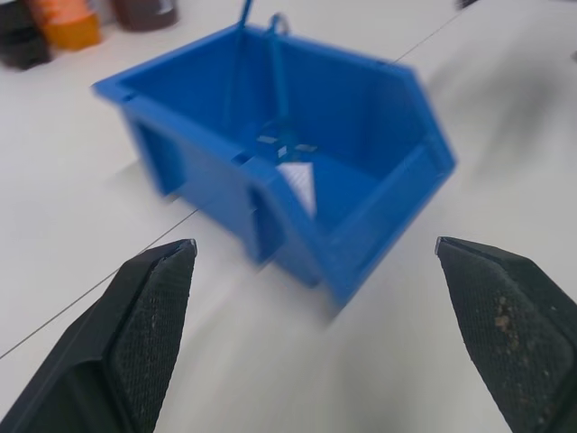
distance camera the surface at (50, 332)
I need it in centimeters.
approx. 18 centimeters

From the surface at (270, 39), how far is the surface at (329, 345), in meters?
approx. 0.20 meters

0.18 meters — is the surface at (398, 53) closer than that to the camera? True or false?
false

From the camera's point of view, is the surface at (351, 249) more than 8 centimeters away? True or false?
true

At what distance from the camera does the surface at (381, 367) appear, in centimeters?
approx. 16 centimeters

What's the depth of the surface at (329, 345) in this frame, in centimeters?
approx. 17 centimeters

